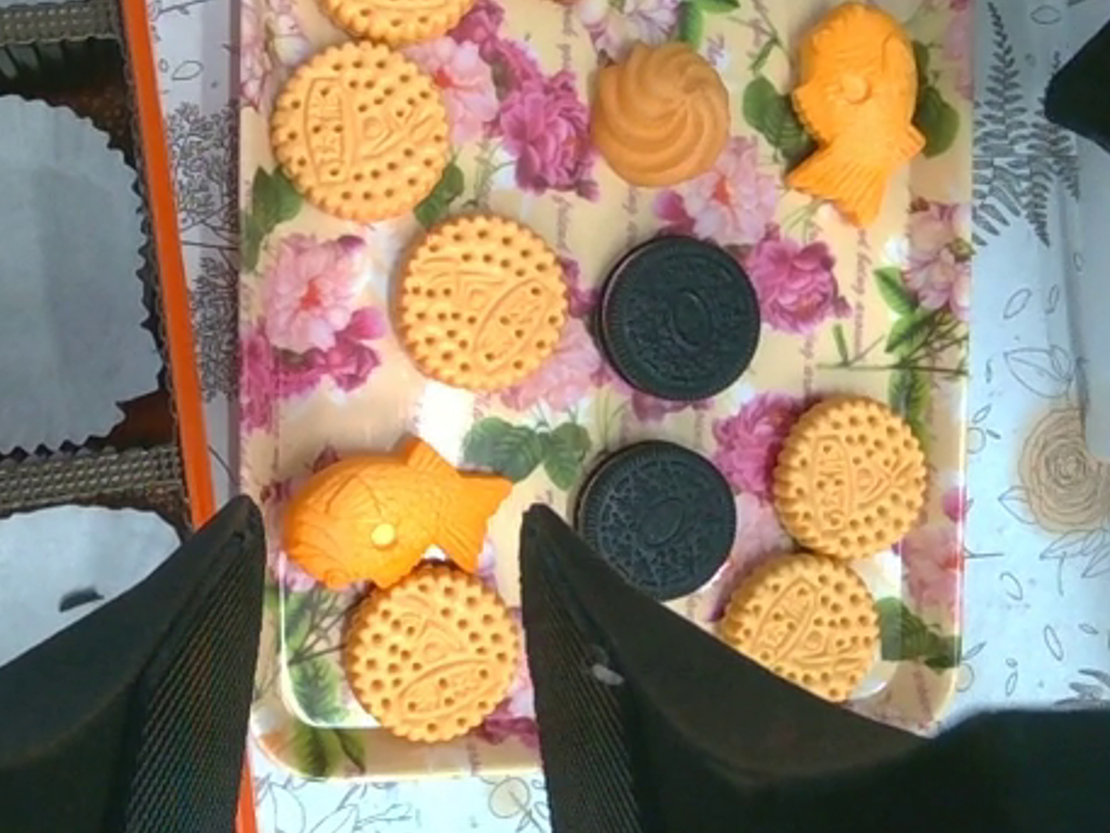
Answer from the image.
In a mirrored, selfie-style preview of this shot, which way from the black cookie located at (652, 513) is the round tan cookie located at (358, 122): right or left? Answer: right
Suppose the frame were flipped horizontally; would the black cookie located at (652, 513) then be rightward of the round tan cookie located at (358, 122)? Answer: no
